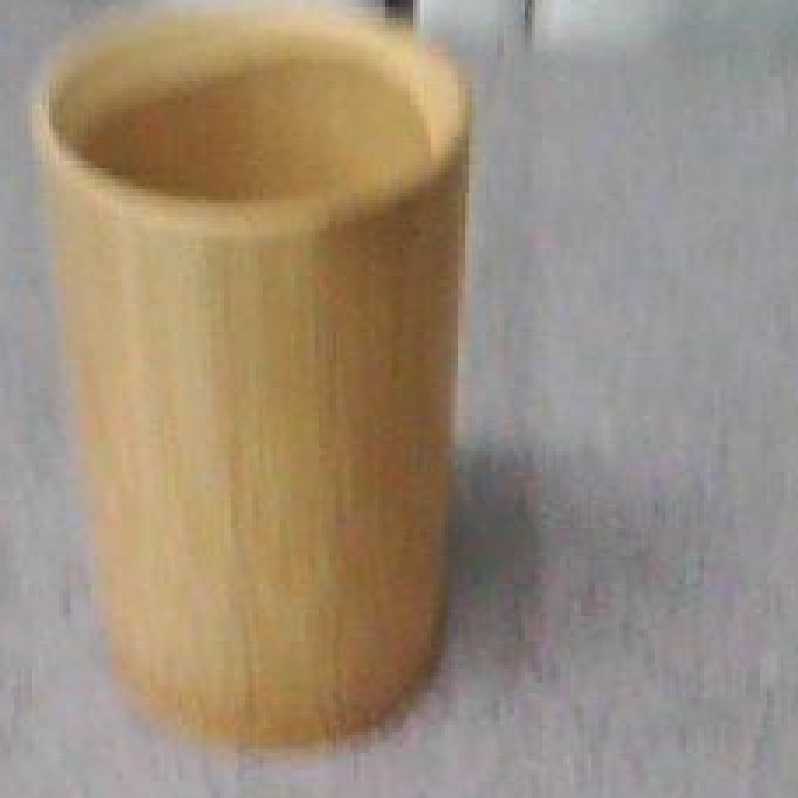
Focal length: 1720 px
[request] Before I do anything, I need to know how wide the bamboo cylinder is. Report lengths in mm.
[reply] Roughly 75 millimetres
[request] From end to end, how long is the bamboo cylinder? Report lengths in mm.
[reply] Roughly 149 millimetres
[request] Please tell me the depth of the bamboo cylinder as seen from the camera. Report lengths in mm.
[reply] Roughly 352 millimetres
